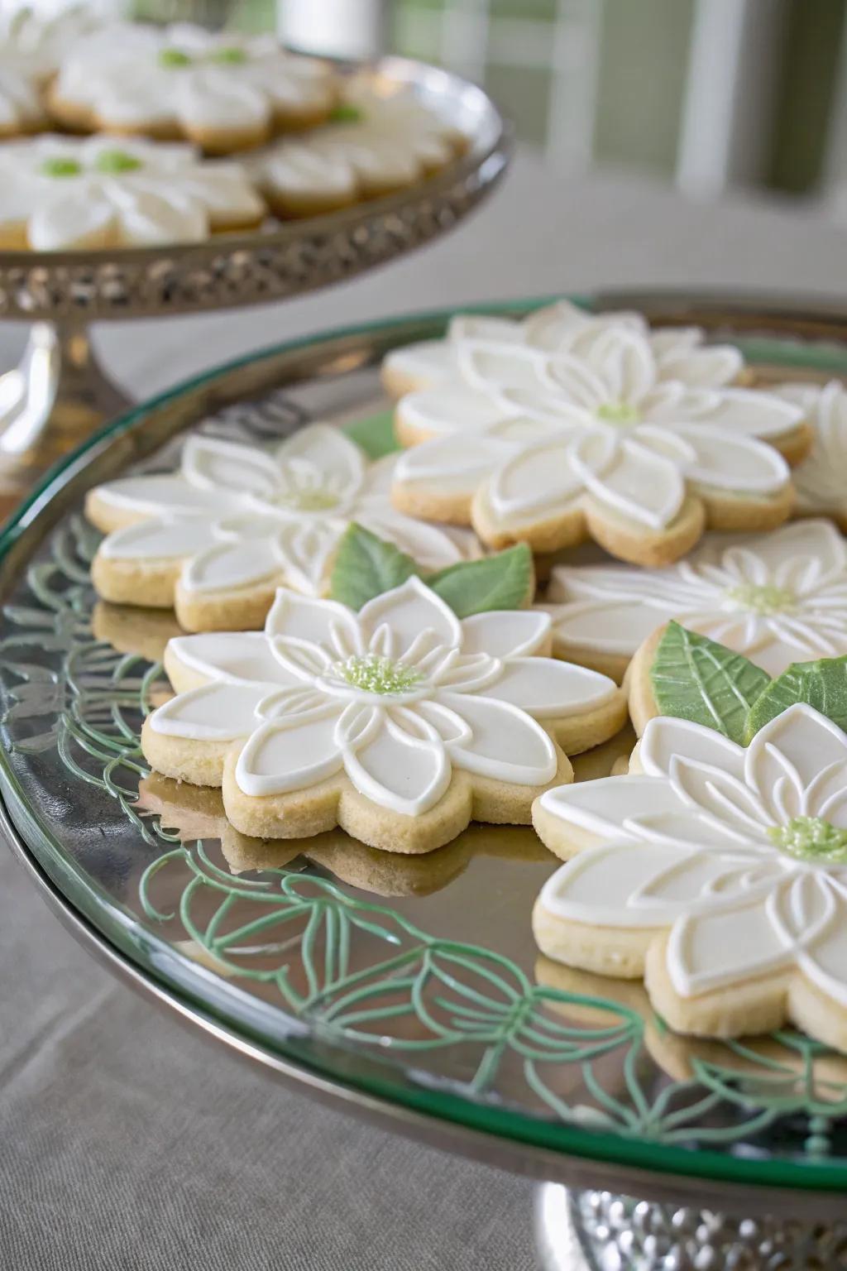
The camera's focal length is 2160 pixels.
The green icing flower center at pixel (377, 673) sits 42.3 centimeters from the camera.
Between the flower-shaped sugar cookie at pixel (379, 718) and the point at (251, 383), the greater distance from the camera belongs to the point at (251, 383).
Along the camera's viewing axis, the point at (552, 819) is 39.1 centimeters out.
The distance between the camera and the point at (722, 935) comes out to 36.5 centimeters.
